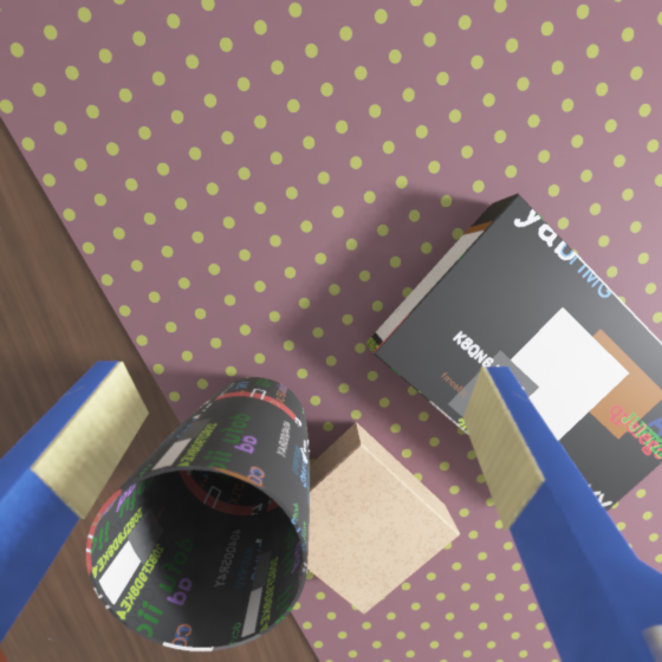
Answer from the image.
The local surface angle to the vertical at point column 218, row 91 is 90°.
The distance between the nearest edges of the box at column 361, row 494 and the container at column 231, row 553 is 0.9 cm.
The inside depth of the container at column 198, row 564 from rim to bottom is 8.3 cm.
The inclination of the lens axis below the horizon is 79°.
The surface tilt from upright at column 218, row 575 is 1°.
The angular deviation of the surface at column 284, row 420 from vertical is 3°.
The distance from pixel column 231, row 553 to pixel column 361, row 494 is 6.4 cm.
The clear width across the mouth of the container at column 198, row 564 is 6.1 cm.
